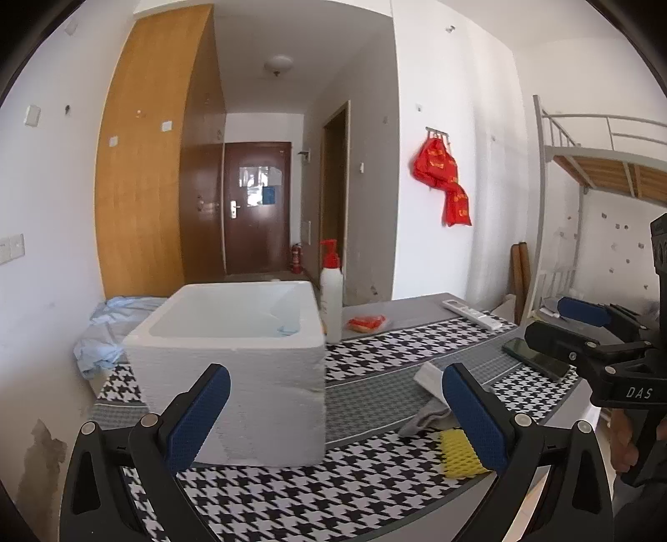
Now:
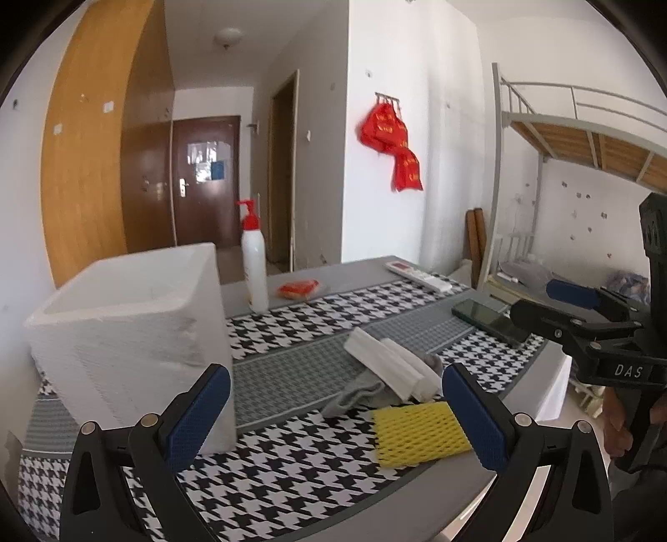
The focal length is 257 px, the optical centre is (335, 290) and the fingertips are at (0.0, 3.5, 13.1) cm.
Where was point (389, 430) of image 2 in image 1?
[454, 448]
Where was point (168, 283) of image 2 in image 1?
[274, 317]
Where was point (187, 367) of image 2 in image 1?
[310, 392]
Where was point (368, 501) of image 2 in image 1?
[436, 504]
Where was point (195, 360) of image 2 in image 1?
[319, 387]
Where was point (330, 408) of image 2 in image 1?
[407, 429]
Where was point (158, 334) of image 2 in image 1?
[292, 365]
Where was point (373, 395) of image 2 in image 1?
[441, 419]
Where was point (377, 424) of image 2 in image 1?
[444, 442]
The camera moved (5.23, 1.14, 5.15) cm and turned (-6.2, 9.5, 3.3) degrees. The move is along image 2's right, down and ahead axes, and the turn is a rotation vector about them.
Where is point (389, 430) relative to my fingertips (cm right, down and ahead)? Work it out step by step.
In image 1: (454, 448)
Lens distortion: too large to triangulate
Depth by eye ≈ 21.8 cm
Right of the camera ≈ 5.3 cm
Down from the camera ≈ 13.6 cm
From the fingertips = (right, down, depth) - fingertips = (5.3, 13.6, 21.8) - (0.0, 3.5, 13.1) = (5.3, 10.1, 8.7) cm
Would closing now pinch that exact spot? no
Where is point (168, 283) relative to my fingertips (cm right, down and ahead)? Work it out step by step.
In image 1: (274, 317)
Lens distortion: too large to triangulate
Depth by eye ≈ 25.9 cm
Right of the camera ≈ -19.9 cm
Down from the camera ≈ -0.8 cm
From the fingertips = (right, down, depth) - fingertips = (-19.9, -0.8, 25.9) - (0.0, 3.5, 13.1) = (-19.9, -4.3, 12.8) cm
Would closing now pinch that exact spot? no
